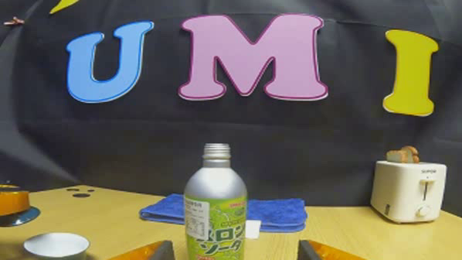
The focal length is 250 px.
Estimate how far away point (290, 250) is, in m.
0.366
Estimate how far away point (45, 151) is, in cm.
65.2
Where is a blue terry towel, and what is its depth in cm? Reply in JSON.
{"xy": [281, 213], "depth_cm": 50.2}
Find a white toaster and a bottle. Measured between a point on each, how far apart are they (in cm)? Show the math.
White toaster: pixel (408, 184), depth: about 40.1 cm
Bottle: pixel (215, 196), depth: about 23.7 cm
Offset in the image plane: about 36.3 cm
Depth offset = 40.1 - 23.7 = 16.4 cm
Distance = sqrt(offset in the image plane^2 + depth offset^2) = sqrt(36.3^2 + 16.4^2) = 39.8 cm
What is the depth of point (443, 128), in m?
0.484
